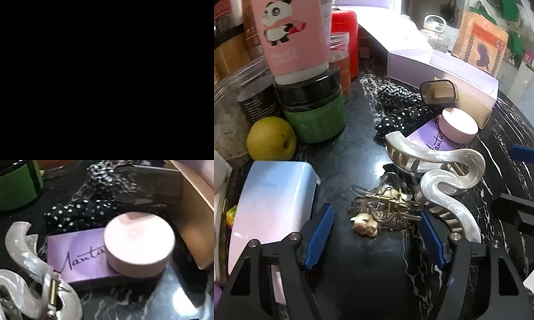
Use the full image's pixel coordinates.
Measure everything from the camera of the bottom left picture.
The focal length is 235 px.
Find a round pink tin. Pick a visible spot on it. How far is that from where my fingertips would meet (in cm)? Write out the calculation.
Where the fingertips would meet: pixel (86, 315), depth ≈ 12.9 cm
Round pink tin: pixel (138, 243), depth ≈ 15.6 cm
Forward = object depth − fingertip depth = 15.6 − 12.9 = 2.7 cm
Right of the fingertips ≈ 3.5 cm
Down from the fingertips ≈ -4.1 cm
Straight-line distance = √(forward² + right² + down²) = √(2.7² + 3.5² + (-4.1)²) = 6.0 cm
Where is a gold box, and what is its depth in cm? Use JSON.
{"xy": [211, 234], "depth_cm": 14.6}
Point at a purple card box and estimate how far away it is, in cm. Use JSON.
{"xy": [78, 259], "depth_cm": 18.2}
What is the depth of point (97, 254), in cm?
18.2
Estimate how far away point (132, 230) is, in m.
0.165
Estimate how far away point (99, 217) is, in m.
0.209
